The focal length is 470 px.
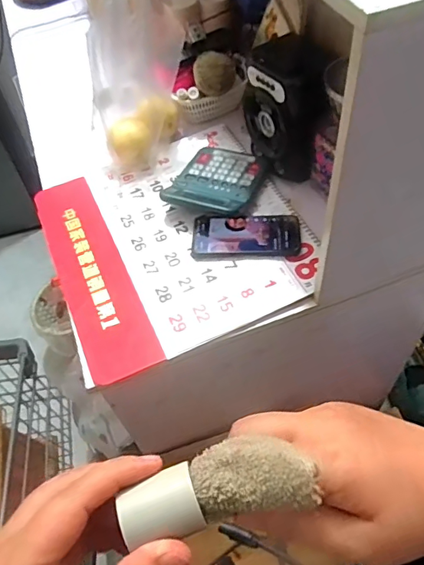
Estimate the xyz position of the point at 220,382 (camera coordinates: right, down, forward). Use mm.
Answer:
(14, 166, 782)

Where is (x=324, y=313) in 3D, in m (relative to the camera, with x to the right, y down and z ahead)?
(0.316, 0.087, 1.312)

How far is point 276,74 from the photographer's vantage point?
2.249 feet

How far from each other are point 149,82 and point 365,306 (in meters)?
0.828

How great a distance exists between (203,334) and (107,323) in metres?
0.139

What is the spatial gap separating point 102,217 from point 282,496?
0.660 m

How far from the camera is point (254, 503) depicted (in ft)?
0.690

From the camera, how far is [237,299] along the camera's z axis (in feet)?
2.230

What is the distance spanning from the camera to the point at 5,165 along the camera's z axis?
175.5cm

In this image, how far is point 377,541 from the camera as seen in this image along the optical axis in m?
0.206

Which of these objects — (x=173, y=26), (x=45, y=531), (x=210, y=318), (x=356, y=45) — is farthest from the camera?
(x=173, y=26)

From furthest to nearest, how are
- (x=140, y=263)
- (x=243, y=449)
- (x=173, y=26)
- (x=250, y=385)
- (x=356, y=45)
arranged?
(x=173, y=26)
(x=250, y=385)
(x=140, y=263)
(x=356, y=45)
(x=243, y=449)

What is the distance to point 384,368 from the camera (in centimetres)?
131.2

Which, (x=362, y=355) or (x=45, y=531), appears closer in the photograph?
(x=45, y=531)

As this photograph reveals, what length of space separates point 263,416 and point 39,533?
117 millimetres

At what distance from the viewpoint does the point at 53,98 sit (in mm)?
1036

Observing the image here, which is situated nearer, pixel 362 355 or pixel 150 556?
pixel 150 556

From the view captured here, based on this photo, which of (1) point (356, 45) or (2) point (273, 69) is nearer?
(1) point (356, 45)

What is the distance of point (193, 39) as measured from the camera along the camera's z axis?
2.868 ft

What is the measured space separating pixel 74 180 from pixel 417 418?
3.321 feet

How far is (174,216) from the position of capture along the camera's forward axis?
2.583 feet

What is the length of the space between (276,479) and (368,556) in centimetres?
5.1

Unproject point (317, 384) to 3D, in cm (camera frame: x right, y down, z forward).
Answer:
(29.9, 28.9, 132.6)
